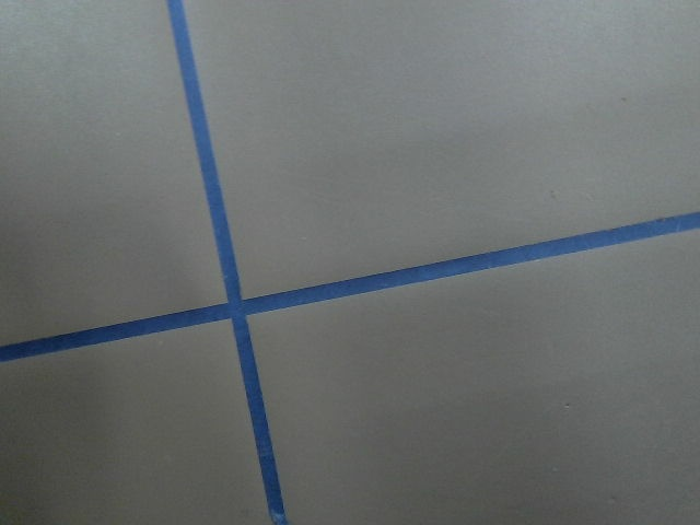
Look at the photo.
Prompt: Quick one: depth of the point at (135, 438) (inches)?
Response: 12.6

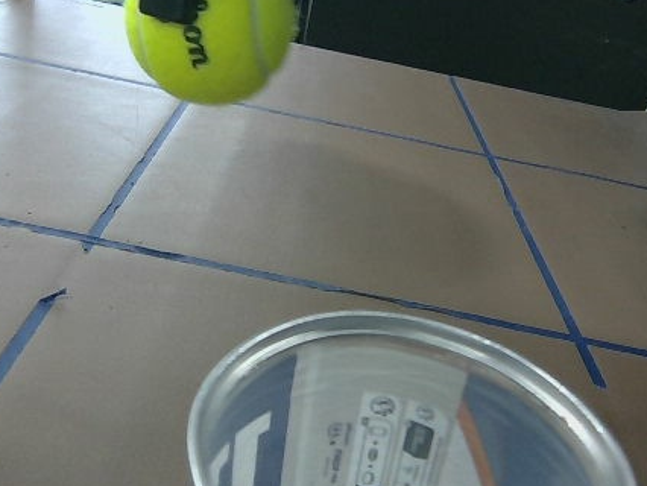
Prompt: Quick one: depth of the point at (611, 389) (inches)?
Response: 20.9

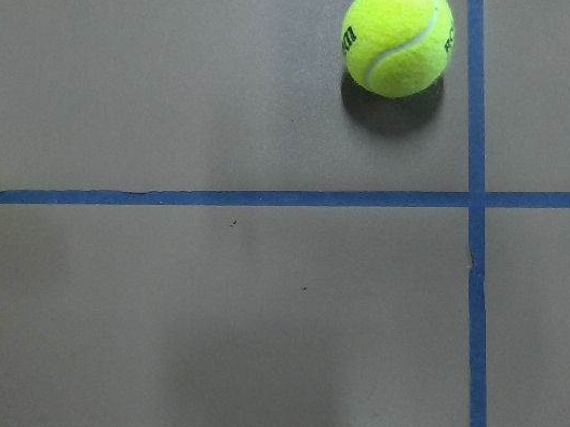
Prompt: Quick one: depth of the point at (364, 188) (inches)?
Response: 13.1

